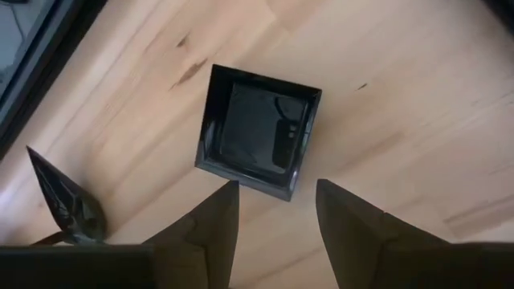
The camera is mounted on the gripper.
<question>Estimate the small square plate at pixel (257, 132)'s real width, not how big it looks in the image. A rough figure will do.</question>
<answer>approx. 6 centimetres</answer>
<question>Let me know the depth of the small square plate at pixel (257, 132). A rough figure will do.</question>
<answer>approx. 15 centimetres</answer>
